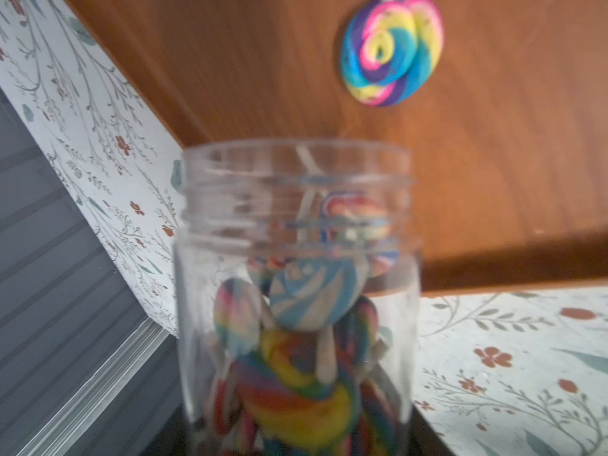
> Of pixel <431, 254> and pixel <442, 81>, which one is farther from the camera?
Pixel <431, 254>.
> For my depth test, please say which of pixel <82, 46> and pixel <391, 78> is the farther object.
Pixel <82, 46>.
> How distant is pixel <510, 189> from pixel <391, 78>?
Roughly 0.050 m.
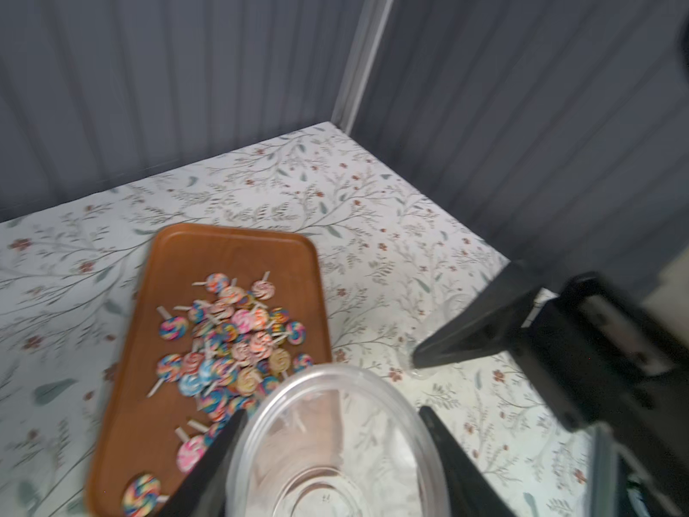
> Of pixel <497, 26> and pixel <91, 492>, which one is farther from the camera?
Pixel <497, 26>.
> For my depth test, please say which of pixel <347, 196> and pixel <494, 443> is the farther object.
Pixel <347, 196>.
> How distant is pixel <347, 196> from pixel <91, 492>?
Roughly 0.492 m.
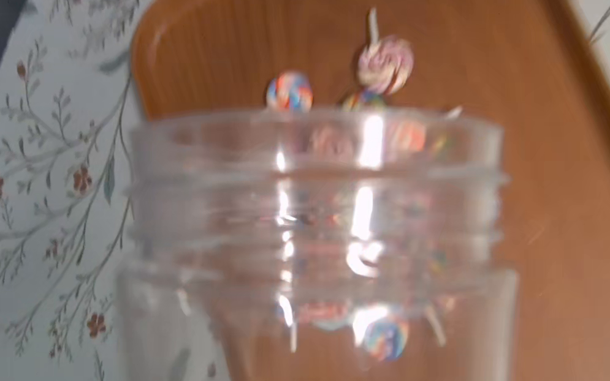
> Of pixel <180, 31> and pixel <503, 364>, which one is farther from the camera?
Pixel <180, 31>.
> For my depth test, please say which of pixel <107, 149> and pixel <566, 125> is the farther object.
Pixel <107, 149>.
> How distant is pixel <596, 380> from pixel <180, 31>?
Roughly 0.286 m.
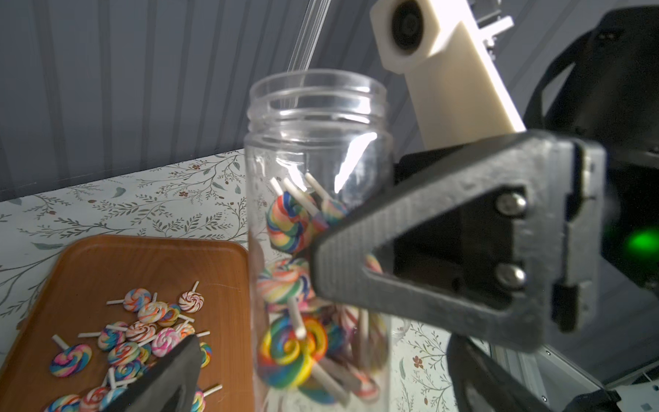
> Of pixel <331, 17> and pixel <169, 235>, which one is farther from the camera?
Pixel <331, 17>.
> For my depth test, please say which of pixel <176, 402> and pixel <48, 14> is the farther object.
Pixel <48, 14>.
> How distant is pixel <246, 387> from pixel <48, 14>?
Roughly 0.439 m.
